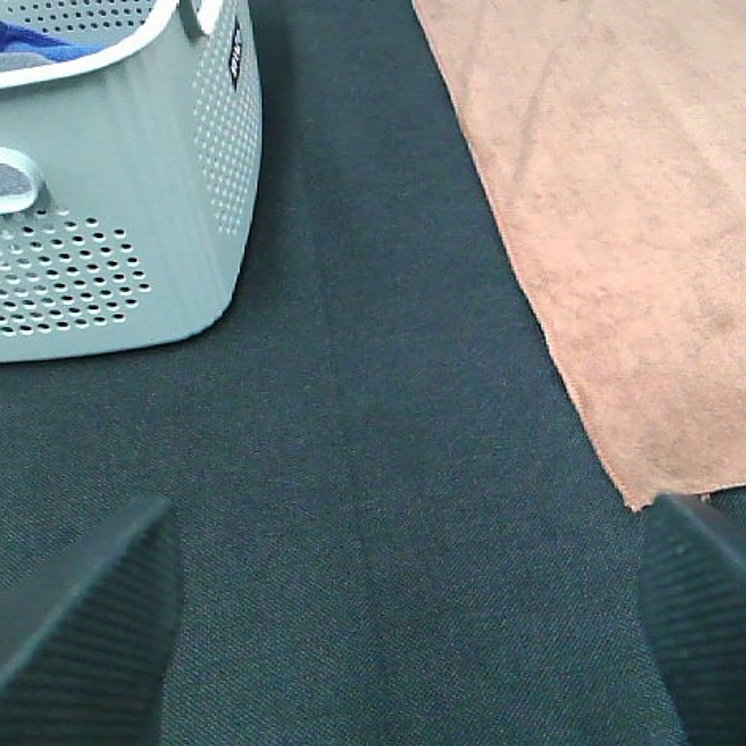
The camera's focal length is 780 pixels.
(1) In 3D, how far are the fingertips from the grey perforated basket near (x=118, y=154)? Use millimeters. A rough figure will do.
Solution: about 306 millimetres
